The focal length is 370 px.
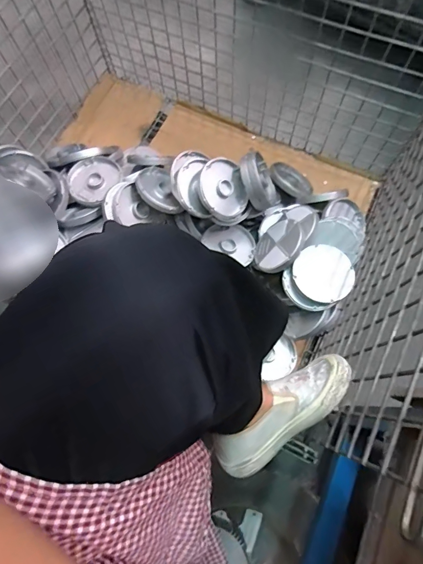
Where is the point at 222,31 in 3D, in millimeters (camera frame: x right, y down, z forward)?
(27, -634, 925)

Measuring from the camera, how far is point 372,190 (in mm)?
1080

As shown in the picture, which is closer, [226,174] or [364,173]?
[226,174]

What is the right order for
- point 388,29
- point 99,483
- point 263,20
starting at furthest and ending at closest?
point 263,20 → point 388,29 → point 99,483

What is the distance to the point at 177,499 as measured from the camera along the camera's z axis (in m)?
0.33

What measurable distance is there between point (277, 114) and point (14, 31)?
69.6 centimetres

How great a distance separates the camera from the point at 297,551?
83.4 cm

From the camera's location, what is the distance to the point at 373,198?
3.519 ft

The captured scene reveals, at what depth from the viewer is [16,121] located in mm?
983

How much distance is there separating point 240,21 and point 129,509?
1.02 m

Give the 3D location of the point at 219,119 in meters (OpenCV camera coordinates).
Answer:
(0.024, -0.525, 1.178)

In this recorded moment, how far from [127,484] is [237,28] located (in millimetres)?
1013

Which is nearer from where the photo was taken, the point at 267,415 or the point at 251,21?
the point at 267,415

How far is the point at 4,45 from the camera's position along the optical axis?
0.87 metres

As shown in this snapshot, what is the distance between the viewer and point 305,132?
1.09 m

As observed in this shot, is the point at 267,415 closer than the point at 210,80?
Yes

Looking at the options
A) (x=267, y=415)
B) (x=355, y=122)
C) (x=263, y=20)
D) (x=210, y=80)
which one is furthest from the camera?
(x=210, y=80)

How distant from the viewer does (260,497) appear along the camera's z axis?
2.814ft

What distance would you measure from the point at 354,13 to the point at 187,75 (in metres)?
0.52

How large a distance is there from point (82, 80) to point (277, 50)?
0.62m

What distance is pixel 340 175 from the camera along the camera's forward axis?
111.2 centimetres

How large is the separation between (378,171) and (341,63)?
366 millimetres

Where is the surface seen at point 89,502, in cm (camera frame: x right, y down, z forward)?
(-8.2, 14.8, 24.6)
